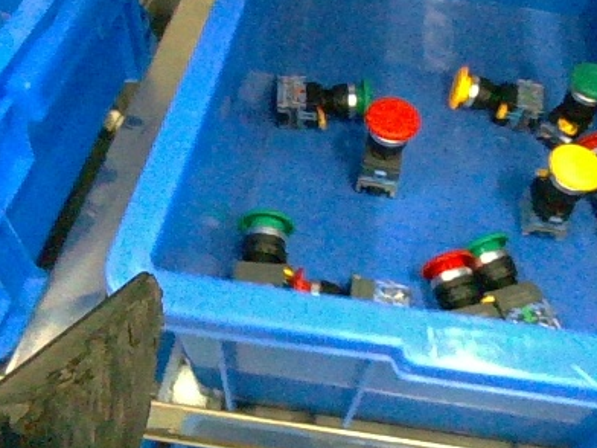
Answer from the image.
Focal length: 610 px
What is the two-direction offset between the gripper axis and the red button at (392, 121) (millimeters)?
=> 21 mm right / 124 mm down
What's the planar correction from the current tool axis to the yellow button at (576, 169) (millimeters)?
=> 146 mm right / 148 mm down
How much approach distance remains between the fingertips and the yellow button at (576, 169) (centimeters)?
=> about 27.5 cm
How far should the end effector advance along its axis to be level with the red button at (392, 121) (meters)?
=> about 0.301 m
